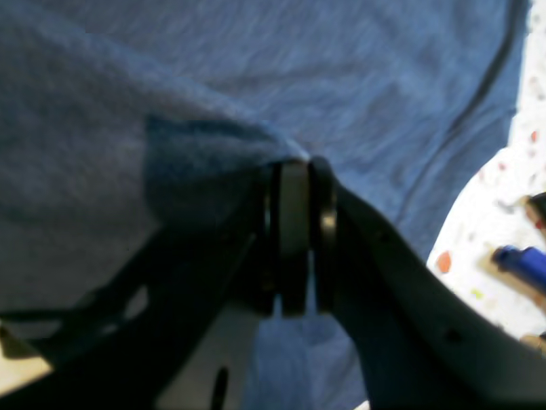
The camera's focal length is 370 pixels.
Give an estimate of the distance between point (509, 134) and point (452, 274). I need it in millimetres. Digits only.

100

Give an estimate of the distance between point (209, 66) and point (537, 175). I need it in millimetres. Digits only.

222

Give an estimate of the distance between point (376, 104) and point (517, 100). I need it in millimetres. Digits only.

114

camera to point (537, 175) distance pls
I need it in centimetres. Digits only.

23.5

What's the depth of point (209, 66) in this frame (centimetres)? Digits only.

15.9

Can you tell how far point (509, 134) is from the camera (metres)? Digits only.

0.225

